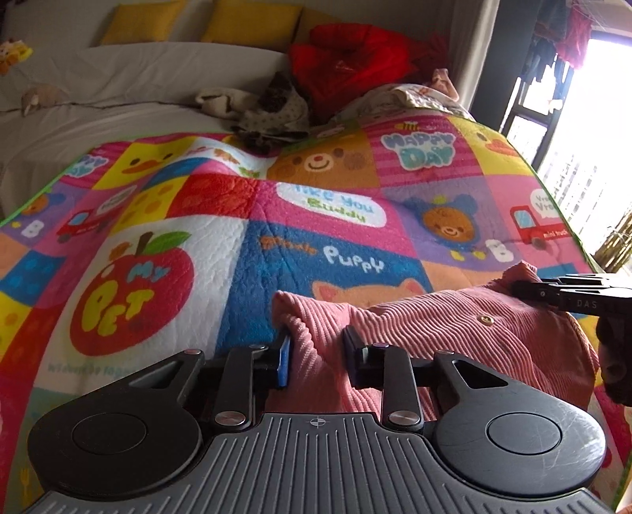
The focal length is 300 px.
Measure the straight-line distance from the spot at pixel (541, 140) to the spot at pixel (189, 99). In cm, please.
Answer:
Straight line: 295.0 cm.
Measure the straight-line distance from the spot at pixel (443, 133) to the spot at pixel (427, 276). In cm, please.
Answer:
Straight line: 34.8 cm.
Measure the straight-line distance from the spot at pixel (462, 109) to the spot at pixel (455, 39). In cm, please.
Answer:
Straight line: 34.6 cm.
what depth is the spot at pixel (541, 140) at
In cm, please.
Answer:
206.9 cm, roughly.
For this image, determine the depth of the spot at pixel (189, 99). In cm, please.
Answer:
91.2 cm, roughly.
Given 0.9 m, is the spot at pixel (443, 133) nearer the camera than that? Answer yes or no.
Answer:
Yes
